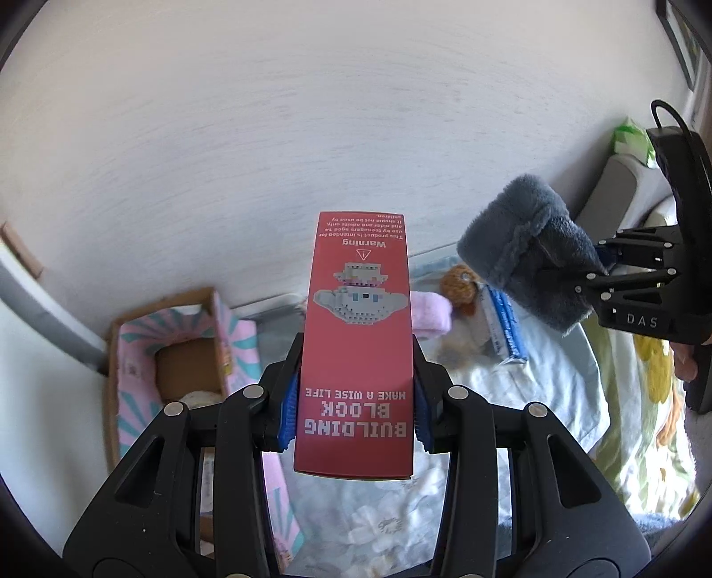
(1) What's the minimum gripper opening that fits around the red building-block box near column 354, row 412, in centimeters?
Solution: Something like 3.9 cm.
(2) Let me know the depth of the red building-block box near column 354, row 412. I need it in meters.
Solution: About 0.085 m from the camera.
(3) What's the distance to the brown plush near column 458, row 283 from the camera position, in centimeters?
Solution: Roughly 44.2 cm.
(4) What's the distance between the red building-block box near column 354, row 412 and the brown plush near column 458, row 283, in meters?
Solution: approx 0.400 m
